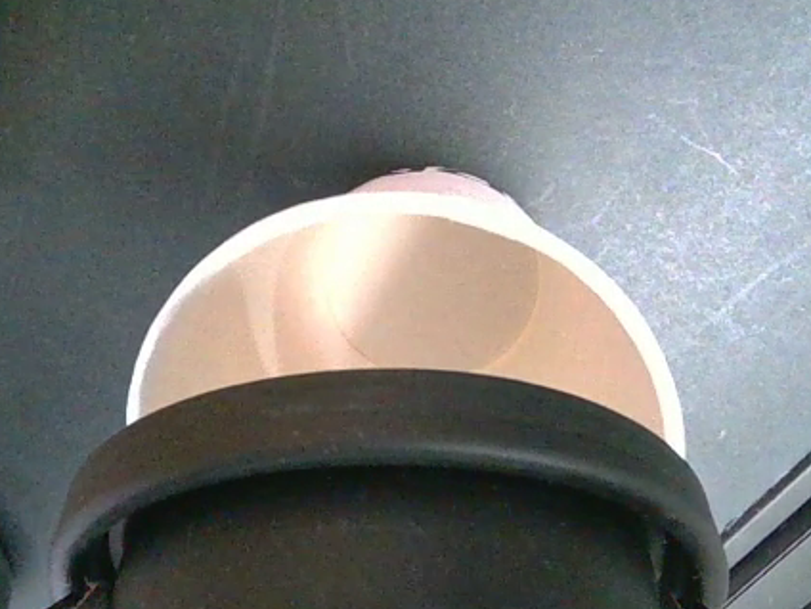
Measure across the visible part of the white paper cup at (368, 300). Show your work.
True span ≈ 6.6 cm
Endpoints: (175, 290), (641, 316)
Apparent span = √((641 − 175)² + (316 − 290)²) = 467 px
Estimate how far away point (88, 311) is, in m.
0.24
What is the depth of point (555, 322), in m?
0.21
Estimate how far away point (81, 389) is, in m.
0.25
